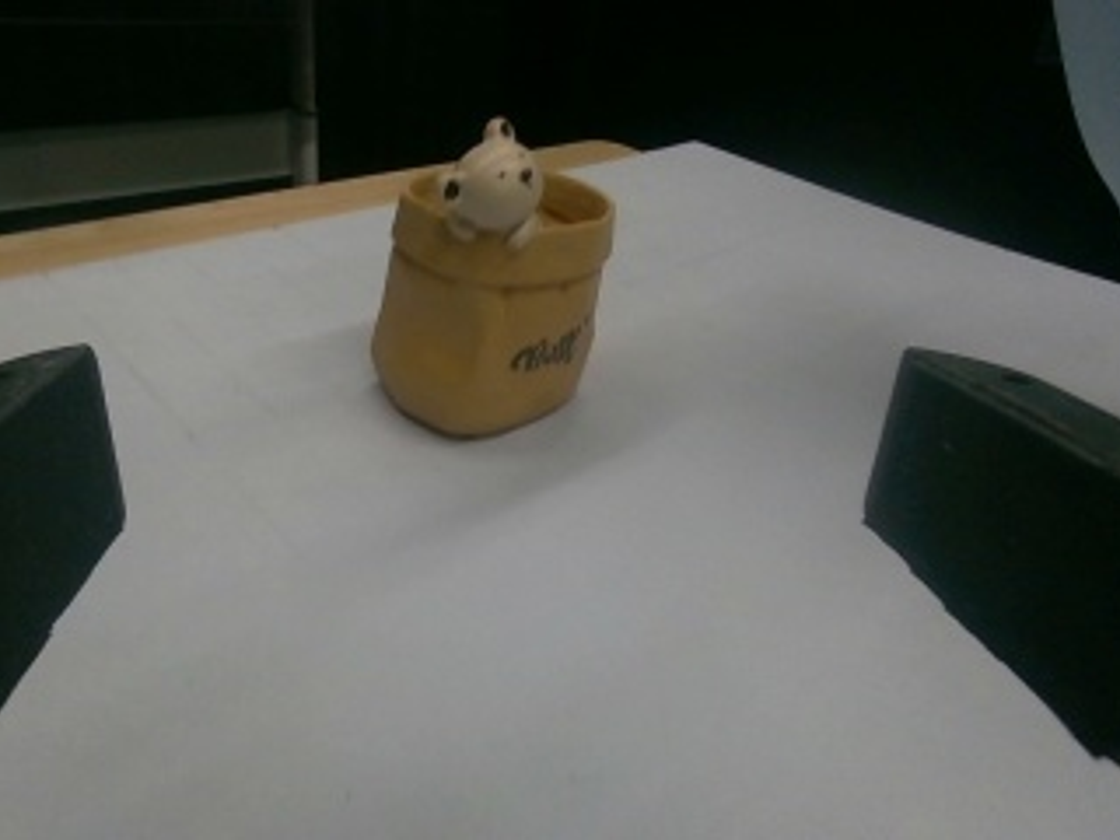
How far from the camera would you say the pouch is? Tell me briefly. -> Estimated at 24.5 cm.
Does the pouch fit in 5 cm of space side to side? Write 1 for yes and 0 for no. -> 0
